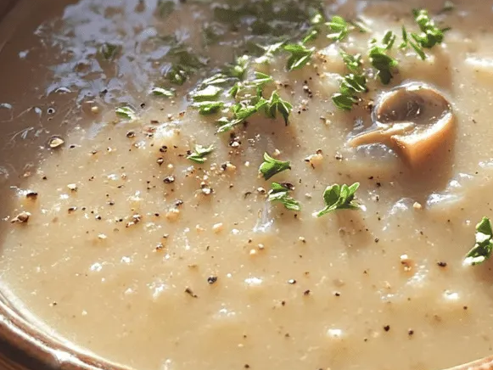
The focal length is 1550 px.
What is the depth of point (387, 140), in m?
0.282
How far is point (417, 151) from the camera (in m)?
0.278
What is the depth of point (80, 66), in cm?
30.8
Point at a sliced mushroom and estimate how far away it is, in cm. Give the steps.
Pixel: (410, 123)
Edges: (348, 138), (454, 115)
Span in pixels = √((454 − 348)² + (138 − 115)²) = 108 px
True span ≈ 2.0 cm
Depth = focal length × true span / span in pixels = 1550 × 2.0 / 108 = 28.7 cm
